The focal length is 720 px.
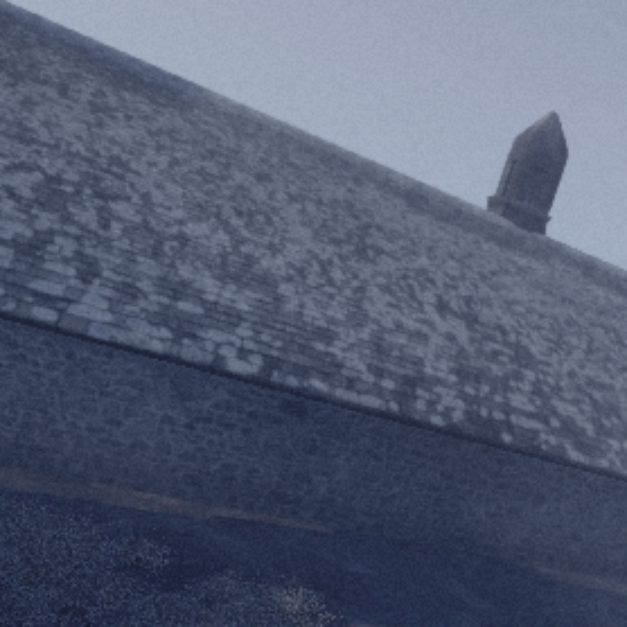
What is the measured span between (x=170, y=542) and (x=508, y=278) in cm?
1309

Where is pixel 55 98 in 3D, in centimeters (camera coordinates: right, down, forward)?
(-577, -499, 1822)

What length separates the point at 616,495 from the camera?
60.7 feet

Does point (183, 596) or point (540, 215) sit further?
point (540, 215)

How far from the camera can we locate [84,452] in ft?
49.8

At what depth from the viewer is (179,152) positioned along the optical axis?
18904mm

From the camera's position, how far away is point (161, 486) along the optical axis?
1561 centimetres

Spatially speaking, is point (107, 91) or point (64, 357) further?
point (107, 91)

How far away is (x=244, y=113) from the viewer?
21122mm

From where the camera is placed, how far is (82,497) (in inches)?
569

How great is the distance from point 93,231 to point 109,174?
181 cm

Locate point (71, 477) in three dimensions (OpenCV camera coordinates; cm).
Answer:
(-455, 321, 1518)

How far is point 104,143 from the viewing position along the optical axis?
17976 mm

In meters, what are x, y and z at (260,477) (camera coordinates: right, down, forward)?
(-1.02, 3.55, 16.07)

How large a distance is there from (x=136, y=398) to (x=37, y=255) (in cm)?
336

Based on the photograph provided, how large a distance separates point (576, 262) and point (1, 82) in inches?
694

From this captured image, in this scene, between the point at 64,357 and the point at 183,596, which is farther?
the point at 64,357

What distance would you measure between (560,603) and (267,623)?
835 cm

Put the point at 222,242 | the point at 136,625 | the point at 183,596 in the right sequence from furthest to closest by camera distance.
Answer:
the point at 222,242
the point at 183,596
the point at 136,625

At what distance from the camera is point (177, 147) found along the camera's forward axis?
62.2 feet

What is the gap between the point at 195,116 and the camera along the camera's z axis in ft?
66.1

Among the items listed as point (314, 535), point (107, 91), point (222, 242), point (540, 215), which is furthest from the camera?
point (540, 215)

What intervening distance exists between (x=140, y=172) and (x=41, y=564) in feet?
32.1
